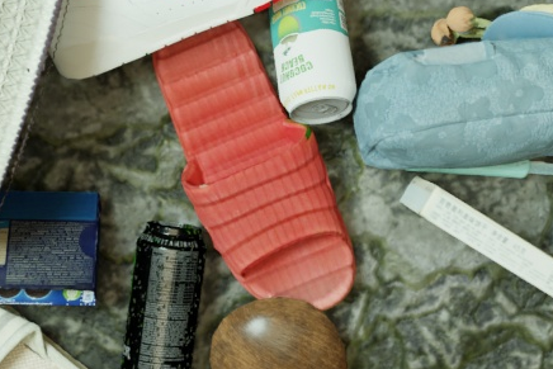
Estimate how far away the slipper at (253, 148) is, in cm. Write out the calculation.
Opposite edges: (220, 25), (321, 310)
True size parallel to the image plane ~ 22.2 cm
Size in pixels = sqrt((321 - 220)**2 + (310 - 25)**2) = 302 px
Focal length ~ 1160 px
Distance from the camera = focal length * true size / size in pixels = 1160 * 22.2 / 302 = 85.3 cm
